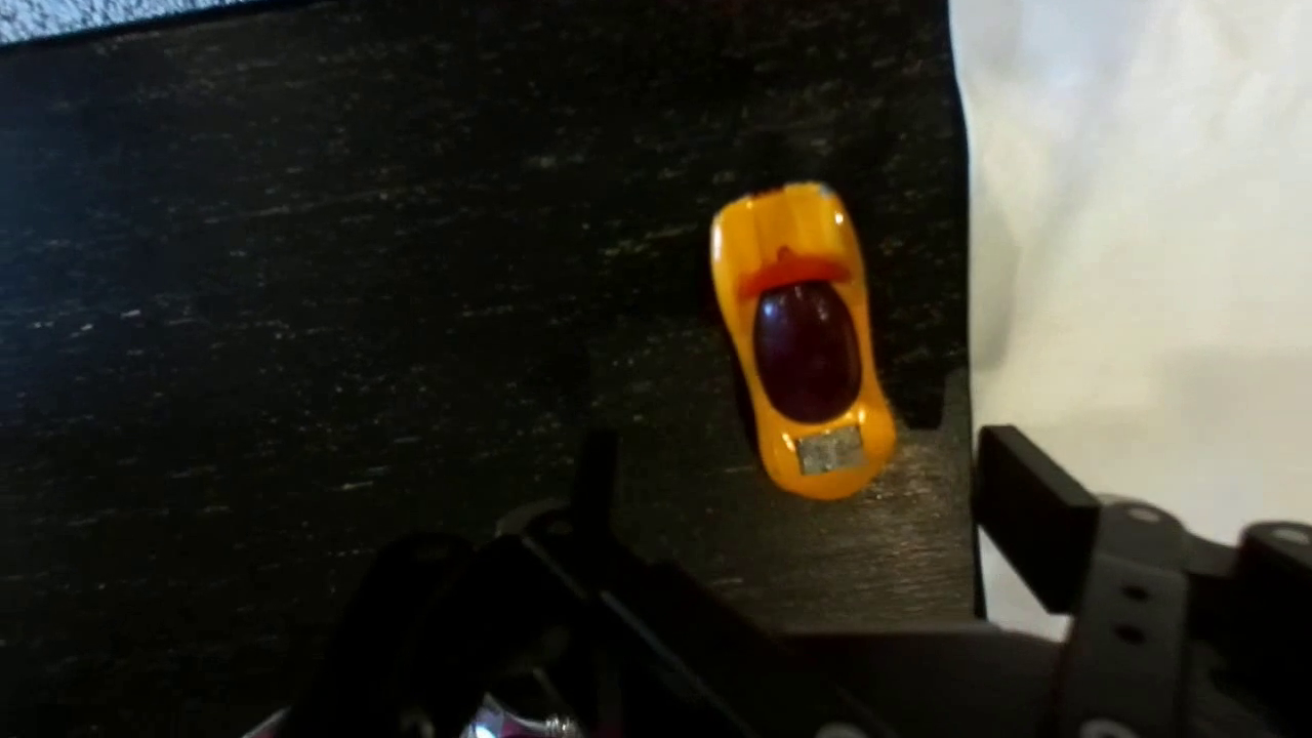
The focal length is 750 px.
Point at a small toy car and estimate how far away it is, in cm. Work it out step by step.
Pixel: (806, 352)
Endpoints: (767, 192), (843, 496)
Span in pixels = √((843 - 767)² + (496 - 192)²) = 313 px
Real span ≈ 7.0 cm
Depth = focal length · real span / span in pixels = 750 · 7.0 / 313 = 16.8 cm
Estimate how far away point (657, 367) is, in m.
0.179
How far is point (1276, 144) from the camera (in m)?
0.160
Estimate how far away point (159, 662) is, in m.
0.208
